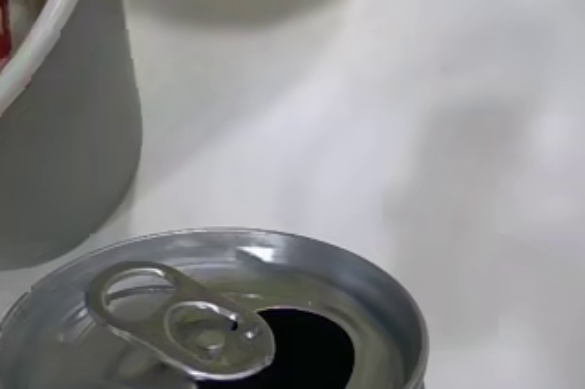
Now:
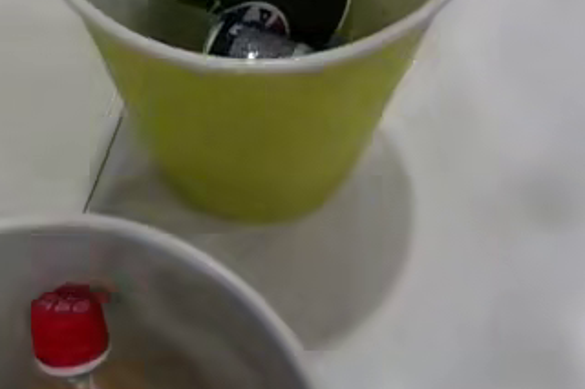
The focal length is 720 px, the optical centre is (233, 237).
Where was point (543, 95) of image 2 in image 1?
out of view
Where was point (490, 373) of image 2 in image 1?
[434, 95]
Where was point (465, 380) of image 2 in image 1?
[402, 94]
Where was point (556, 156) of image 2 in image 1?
out of view
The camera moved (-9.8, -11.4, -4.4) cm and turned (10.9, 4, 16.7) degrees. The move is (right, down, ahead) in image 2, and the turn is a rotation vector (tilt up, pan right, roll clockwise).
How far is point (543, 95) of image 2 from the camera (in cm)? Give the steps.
In image 1: out of view, so can't triangulate
Depth ≈ 52.7 cm
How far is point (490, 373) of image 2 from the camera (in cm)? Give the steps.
In image 1: (434, 95)
Lens distortion: small
With the camera's turn undone = (434, 95) rotated by (-10.9, -4, -16.7) degrees = (349, 191)
Shift in y = 191 − 373 = -182 px
Pixels from centre = 191 − 237 = -46 px
Depth = (focal length × move down − pixels from centre × move ahead) / shift = (720 × (-11.4) − (-46) × (-4.4)) / (-182) = (-8208 − 202.4) / (-182) = -8410.4 / (-182) = 46.2 cm
